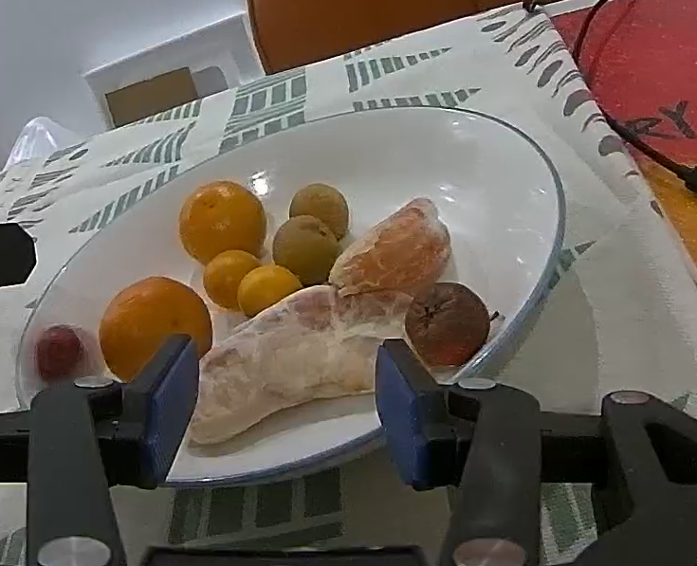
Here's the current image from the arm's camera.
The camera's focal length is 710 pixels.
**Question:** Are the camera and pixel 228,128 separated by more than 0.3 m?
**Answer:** yes

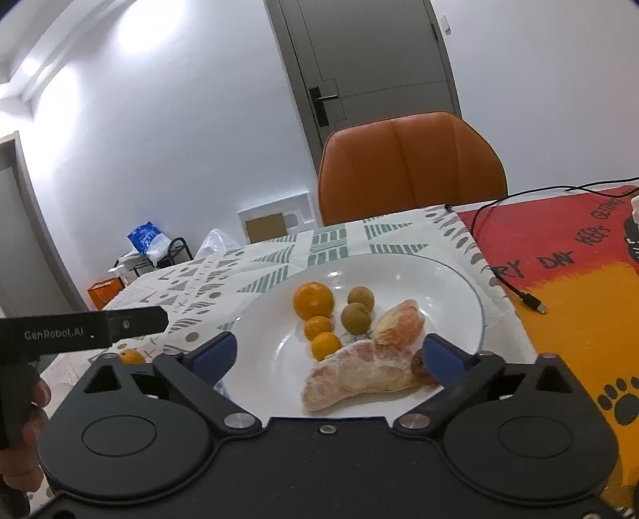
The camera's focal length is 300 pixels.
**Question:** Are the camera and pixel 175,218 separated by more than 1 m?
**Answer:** yes

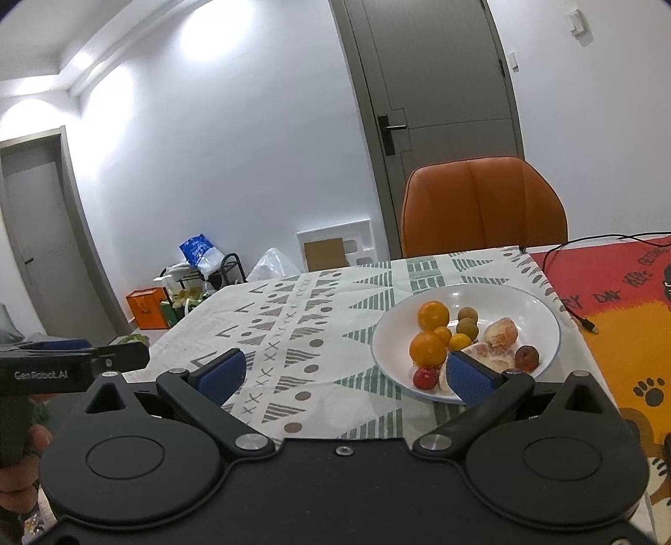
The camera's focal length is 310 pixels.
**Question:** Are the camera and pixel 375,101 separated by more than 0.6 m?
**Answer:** yes

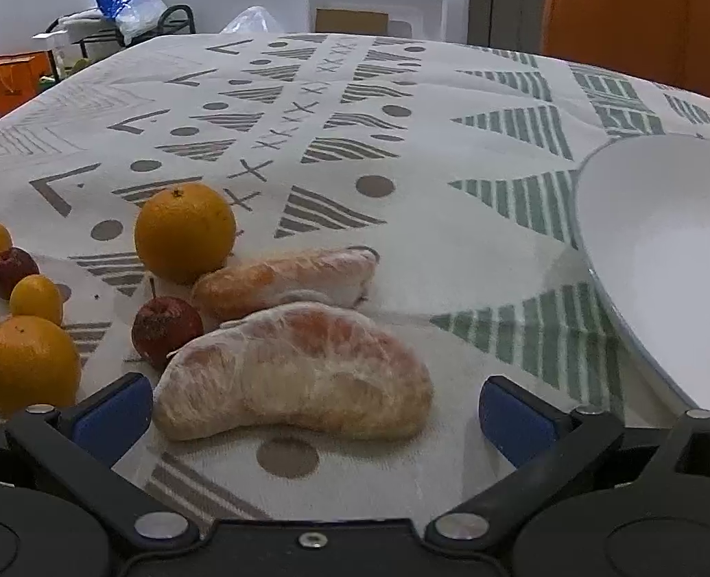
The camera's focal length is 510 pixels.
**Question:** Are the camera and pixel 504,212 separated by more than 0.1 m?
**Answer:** yes

